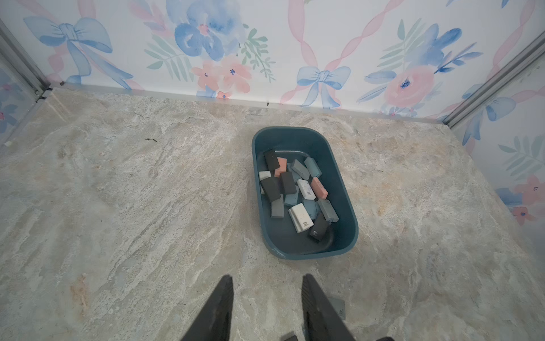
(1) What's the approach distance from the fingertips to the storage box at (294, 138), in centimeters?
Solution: 35.0 cm.
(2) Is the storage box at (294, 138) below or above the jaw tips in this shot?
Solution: Above.
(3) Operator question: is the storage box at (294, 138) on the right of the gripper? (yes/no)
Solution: Yes.
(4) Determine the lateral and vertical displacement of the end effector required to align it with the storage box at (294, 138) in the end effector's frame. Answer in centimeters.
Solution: Right: 5.8 cm / down: 4.1 cm.
